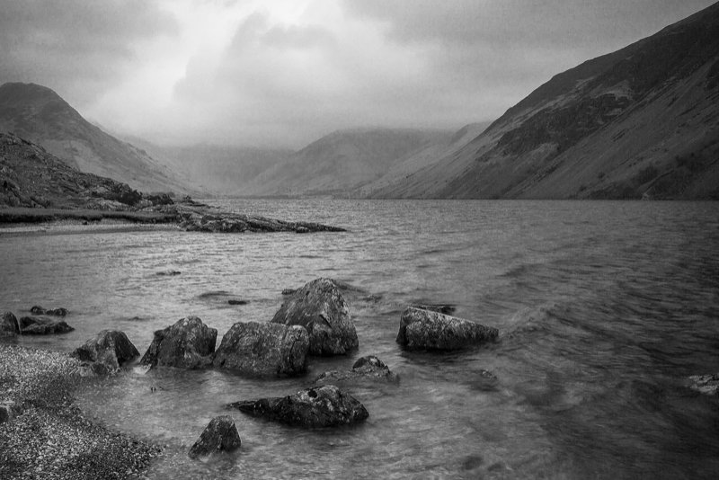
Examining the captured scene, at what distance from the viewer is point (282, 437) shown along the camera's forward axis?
33.8 feet

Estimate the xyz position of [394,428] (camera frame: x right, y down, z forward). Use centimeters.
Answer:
(75, 407, 1083)

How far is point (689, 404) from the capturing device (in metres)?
11.9

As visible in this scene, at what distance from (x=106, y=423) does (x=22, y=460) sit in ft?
7.20

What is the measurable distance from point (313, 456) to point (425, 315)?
27.6 feet

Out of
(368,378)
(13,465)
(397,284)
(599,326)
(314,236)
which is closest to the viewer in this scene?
(13,465)

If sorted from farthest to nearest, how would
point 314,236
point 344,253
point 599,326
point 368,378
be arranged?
1. point 314,236
2. point 344,253
3. point 599,326
4. point 368,378

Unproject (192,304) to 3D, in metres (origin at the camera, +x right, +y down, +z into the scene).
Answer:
(-7.86, 3.03, 23.64)

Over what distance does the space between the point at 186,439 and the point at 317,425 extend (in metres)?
2.67

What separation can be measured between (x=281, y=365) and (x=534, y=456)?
23.8 ft

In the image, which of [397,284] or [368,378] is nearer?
[368,378]

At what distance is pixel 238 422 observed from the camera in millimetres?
10914

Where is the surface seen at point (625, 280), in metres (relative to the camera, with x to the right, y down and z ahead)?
(14.98, 2.31, 28.30)

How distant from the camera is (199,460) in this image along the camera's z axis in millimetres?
9086

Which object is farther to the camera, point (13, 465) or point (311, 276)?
point (311, 276)

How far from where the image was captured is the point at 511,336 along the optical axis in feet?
59.6

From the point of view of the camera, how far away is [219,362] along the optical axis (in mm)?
14969

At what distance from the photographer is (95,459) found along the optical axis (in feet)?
28.5

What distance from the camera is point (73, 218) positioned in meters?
73.9

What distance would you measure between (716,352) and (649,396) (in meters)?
5.04

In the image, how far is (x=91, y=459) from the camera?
28.4 feet

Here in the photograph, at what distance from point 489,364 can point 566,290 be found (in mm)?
13031
